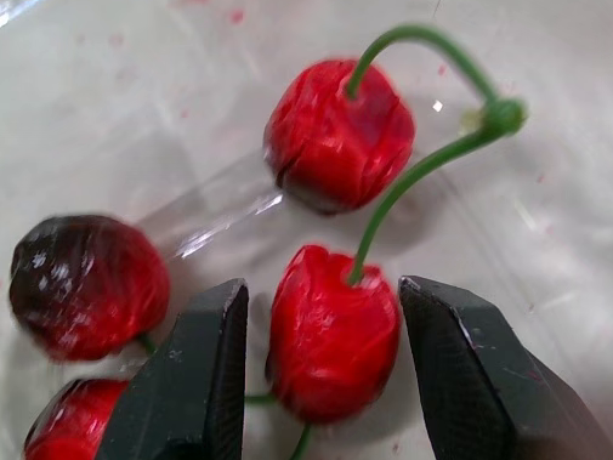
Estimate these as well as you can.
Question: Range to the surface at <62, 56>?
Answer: Depth: 0.123m.

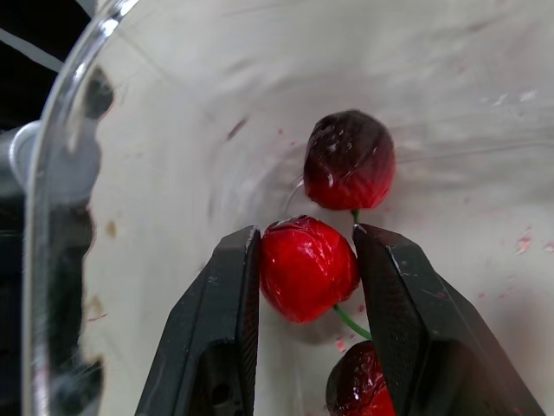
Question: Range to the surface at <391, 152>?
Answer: Depth: 0.101m.

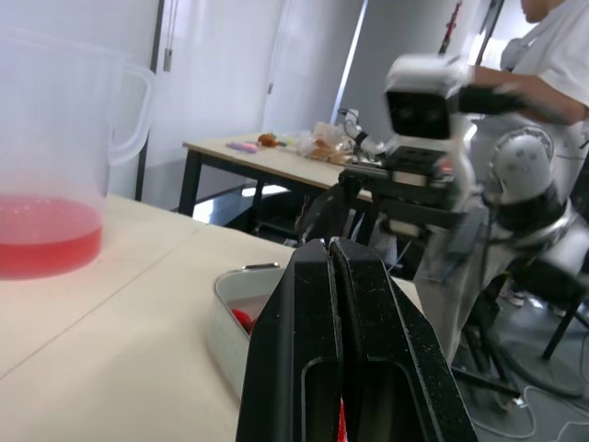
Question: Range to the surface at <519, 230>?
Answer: Depth: 0.338m.

